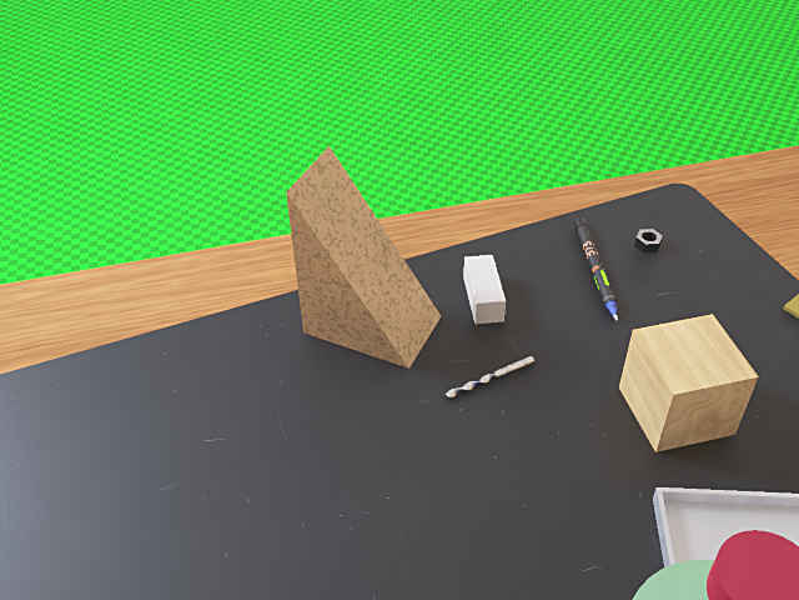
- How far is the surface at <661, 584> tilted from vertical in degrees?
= 33
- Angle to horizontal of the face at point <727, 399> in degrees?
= 90
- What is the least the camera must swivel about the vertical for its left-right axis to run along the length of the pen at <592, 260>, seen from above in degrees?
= 85
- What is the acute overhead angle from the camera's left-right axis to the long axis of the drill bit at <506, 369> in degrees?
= 28
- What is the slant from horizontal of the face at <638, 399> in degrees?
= 90
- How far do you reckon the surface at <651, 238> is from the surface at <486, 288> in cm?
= 14.0
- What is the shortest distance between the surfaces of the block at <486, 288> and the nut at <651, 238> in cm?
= 10.7
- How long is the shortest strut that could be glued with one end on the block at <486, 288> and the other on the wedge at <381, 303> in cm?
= 2.0
